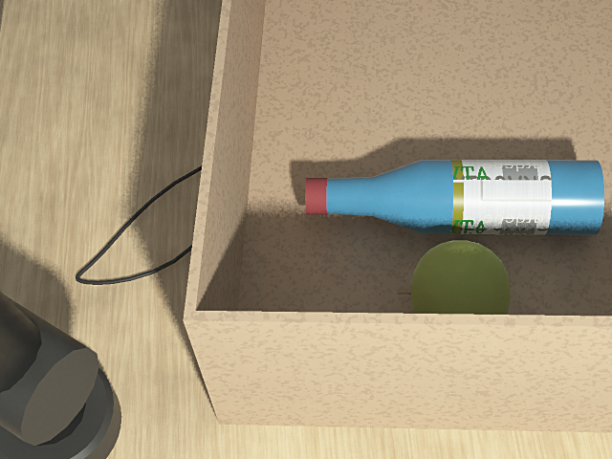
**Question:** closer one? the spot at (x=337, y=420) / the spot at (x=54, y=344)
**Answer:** The spot at (x=54, y=344).

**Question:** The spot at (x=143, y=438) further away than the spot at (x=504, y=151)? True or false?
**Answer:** False.

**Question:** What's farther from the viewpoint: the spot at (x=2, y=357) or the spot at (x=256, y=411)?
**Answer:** The spot at (x=256, y=411).

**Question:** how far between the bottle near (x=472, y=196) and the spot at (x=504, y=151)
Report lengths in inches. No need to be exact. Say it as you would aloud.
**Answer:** Four inches.

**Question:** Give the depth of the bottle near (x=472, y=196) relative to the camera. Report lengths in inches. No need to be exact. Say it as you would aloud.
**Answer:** Twenty-nine inches.

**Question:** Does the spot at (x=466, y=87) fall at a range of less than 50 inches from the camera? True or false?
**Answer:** True.

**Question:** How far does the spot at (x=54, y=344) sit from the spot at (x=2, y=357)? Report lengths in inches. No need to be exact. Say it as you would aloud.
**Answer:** Two inches.

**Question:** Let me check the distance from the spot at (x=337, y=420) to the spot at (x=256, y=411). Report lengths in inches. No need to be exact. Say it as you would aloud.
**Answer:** Two inches.

